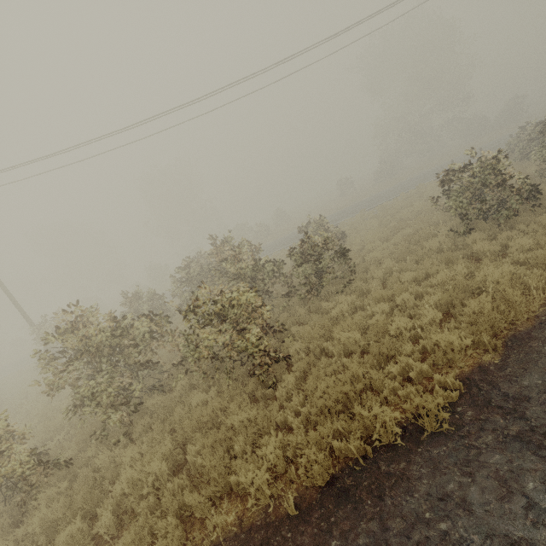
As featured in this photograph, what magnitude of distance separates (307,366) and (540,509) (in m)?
4.10

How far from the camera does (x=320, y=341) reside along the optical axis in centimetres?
736

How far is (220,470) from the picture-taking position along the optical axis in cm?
480

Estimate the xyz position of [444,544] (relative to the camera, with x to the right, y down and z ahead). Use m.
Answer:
(1.96, 3.12, 3.13)

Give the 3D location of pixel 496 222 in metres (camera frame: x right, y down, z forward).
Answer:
(8.05, -1.82, 9.81)

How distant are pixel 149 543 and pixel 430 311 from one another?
7.02m

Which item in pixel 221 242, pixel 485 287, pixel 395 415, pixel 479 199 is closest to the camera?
pixel 395 415

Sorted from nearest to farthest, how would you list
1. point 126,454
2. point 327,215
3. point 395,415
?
point 395,415, point 126,454, point 327,215

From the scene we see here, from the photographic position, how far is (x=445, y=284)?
7.08m

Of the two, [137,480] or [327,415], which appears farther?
[137,480]

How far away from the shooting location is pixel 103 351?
24.2 ft

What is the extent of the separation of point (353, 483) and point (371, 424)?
0.88 m

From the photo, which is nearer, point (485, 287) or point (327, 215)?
point (485, 287)

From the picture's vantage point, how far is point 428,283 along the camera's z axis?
316 inches

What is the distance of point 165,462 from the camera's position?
5676 millimetres

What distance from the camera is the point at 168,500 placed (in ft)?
15.5

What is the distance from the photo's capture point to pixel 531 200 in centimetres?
929
